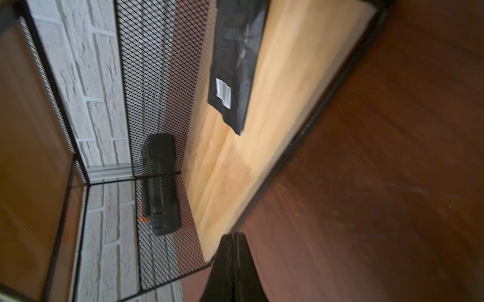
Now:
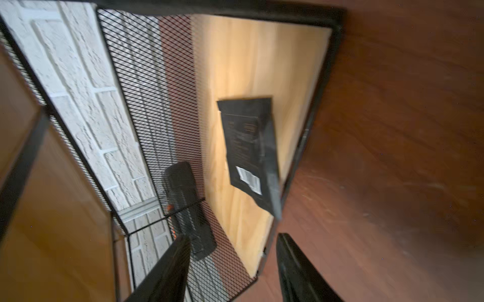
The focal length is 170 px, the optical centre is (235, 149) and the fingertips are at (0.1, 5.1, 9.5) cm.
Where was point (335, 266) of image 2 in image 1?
[291, 262]
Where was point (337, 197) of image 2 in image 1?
[311, 190]
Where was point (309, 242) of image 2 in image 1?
[272, 234]
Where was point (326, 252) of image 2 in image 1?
[286, 246]
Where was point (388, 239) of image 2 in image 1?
[351, 242]
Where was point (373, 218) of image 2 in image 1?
[343, 218]
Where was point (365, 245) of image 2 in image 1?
[325, 244]
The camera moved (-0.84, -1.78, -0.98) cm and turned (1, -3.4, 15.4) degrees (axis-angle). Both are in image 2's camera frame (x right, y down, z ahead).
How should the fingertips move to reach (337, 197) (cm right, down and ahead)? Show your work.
In image 1: (311, 190)
Lens distortion: small
Corrected for the turn = (311, 190) rotated by (-1, 3.4, -15.4) degrees = (333, 171)
Parallax in y = 171 − 197 = -26 px
Pixels from centre = 171 − 149 = 22 px
Depth = (focal length × move down − pixels from centre × move ahead) / parallax = (170 × (-1.78) − 22 × (-0.98)) / (-26) = (-302.6 − (-21.56)) / (-26) = -281.04 / (-26) = 10.8 cm
Right of the camera ≈ 6.5 cm
Down from the camera ≈ 2.9 cm
From the fingertips = (right, down, depth) − fingertips = (6.5, 2.9, 10.8) − (0.1, 5.1, 9.5) = (6.4, -2.2, 1.3) cm
Would closing now pinch that exact spot? no
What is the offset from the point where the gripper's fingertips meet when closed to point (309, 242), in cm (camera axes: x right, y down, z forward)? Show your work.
In image 1: (272, 234)
Lens distortion: small
Corrected for the turn = (272, 234) rotated by (-1, 3.4, -15.4) degrees = (305, 225)
Parallax in y = 225 − 242 = -17 px
Pixels from centre = 225 − 149 = 76 px
Depth = (focal length × move down − pixels from centre × move ahead) / parallax = (170 × (-1.78) − 76 × (-0.98)) / (-17) = (-302.6 − (-74.48)) / (-17) = -228.12 / (-17) = 13.4 cm
Right of the camera ≈ 5.9 cm
Down from the camera ≈ 6.9 cm
From the fingertips = (right, down, depth) − fingertips = (5.9, 6.9, 13.4) − (0.1, 5.1, 9.5) = (5.8, 1.8, 3.9) cm
Would closing now pinch that exact spot? no
